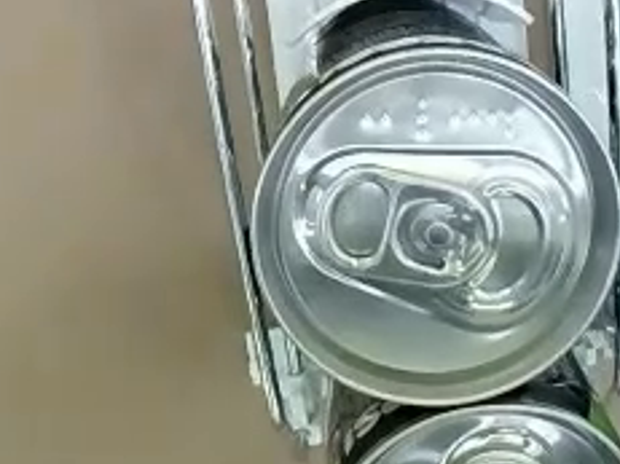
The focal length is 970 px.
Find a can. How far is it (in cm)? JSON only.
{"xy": [436, 199], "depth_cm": 13.1}
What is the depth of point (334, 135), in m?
0.131
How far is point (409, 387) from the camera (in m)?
0.140
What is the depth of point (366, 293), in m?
0.137
